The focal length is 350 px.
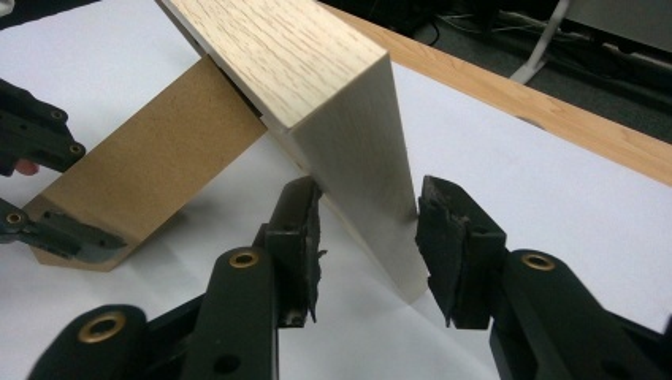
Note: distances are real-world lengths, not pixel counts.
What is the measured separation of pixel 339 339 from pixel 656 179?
1.120 ft

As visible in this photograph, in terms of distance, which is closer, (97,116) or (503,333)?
(503,333)

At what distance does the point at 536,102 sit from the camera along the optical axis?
0.40 metres

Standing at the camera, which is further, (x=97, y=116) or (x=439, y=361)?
(x=97, y=116)

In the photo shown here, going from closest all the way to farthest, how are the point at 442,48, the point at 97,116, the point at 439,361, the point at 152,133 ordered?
the point at 152,133 → the point at 439,361 → the point at 97,116 → the point at 442,48

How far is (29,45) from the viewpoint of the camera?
1.302 feet

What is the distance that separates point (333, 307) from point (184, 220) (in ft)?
0.42

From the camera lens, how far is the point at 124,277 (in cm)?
22.4

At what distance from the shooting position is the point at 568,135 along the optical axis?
36.3 centimetres

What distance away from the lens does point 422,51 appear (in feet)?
1.50

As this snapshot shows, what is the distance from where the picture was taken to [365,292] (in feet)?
0.74

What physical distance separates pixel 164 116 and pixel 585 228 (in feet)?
0.98

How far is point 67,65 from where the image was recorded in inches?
14.74

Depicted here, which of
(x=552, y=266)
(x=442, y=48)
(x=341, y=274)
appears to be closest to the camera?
(x=552, y=266)

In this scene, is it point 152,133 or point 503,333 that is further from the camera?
point 152,133

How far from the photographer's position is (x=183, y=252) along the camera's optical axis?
0.24m

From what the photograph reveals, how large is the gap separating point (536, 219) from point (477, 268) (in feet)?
0.76

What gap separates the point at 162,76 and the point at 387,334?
34.2 cm

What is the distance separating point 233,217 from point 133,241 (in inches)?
2.78

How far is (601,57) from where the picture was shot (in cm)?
158.2

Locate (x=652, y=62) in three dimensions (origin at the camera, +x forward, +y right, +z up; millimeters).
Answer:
(1564, 1445, 580)

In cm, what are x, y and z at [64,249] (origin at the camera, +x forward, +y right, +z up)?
(17.6, -14.0, -3.1)

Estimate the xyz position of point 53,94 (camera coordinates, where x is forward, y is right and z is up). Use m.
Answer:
(0.342, -0.283, 0.096)
